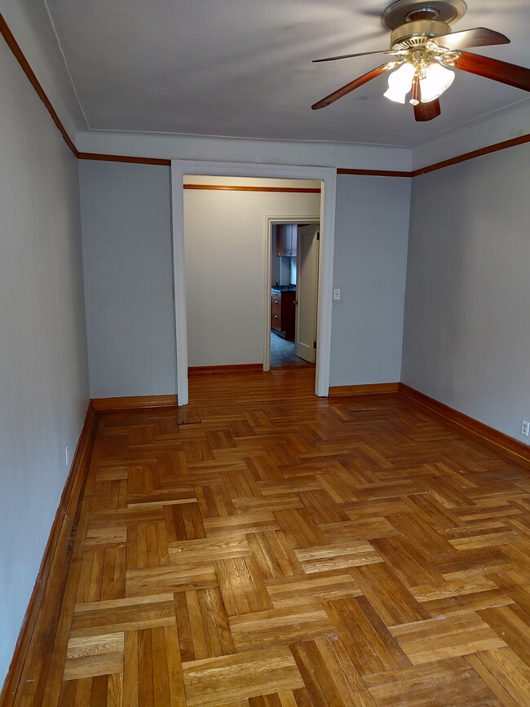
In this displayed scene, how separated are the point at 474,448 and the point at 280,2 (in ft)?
10.5

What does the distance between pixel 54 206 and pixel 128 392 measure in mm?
2171

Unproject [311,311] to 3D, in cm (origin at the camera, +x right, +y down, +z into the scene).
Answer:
(63, -58, 680)

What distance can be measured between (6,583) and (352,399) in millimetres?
3922

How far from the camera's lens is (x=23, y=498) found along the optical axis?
185 centimetres

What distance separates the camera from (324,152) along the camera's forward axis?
4707 millimetres

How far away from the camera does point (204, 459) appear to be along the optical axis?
358 cm

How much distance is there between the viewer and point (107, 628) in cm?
194

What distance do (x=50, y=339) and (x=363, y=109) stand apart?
261cm

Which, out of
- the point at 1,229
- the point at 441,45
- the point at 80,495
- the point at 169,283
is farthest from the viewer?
the point at 169,283

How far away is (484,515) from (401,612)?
105 cm

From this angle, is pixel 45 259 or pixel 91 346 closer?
pixel 45 259

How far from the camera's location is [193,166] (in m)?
4.45

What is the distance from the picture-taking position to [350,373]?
17.1 ft

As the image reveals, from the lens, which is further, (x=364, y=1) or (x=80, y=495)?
(x=80, y=495)

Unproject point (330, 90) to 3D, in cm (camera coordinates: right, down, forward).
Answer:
(41, -165, 313)

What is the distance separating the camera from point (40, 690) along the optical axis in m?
1.66

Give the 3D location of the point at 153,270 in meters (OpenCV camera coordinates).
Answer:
(-1.02, -0.76, 4.56)

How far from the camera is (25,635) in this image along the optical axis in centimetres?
179

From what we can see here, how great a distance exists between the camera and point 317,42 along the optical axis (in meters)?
2.46

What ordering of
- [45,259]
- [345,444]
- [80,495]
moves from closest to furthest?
1. [45,259]
2. [80,495]
3. [345,444]

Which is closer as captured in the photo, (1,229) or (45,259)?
(1,229)

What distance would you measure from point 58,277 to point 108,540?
4.97ft
